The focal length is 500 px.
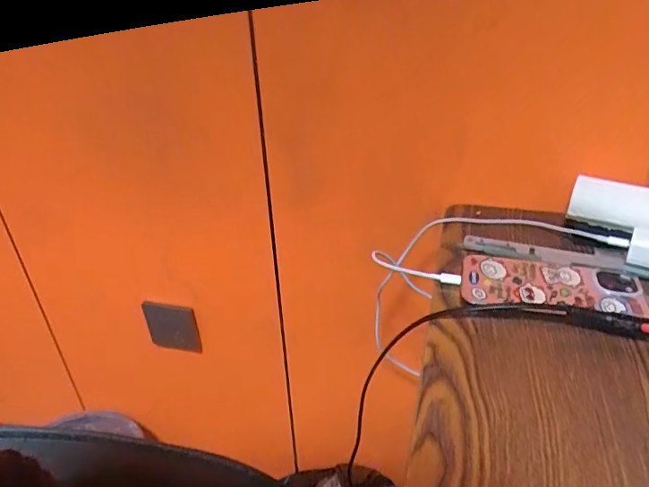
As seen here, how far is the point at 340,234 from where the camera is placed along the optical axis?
0.602 metres

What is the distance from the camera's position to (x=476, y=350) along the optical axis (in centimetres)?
35.8

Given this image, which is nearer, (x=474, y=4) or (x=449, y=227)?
(x=474, y=4)

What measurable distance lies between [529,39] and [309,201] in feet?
0.849

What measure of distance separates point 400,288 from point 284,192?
19.6 cm

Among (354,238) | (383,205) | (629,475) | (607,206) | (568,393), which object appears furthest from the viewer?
(354,238)

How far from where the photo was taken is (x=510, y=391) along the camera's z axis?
1.066ft

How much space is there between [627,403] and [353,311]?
46.0cm

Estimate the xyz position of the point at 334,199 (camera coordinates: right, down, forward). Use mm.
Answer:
(11, -46, 519)

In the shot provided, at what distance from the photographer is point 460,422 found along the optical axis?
1.017 ft

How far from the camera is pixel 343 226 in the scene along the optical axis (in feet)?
1.907

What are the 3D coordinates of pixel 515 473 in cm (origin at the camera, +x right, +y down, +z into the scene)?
(10.9, 13.1, 28.3)

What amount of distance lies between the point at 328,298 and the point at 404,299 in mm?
140

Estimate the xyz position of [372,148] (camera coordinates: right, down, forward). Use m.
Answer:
(0.043, -0.084, 0.438)

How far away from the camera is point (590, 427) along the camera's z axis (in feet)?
0.992

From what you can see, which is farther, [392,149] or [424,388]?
[392,149]

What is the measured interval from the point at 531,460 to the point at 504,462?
16mm

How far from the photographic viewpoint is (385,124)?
0.411 m

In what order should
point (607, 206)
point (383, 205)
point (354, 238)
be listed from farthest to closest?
point (354, 238) > point (383, 205) > point (607, 206)

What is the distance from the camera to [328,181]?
480 mm

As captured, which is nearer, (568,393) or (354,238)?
(568,393)

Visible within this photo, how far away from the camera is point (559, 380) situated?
33.1cm

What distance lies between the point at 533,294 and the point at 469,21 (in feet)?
0.700
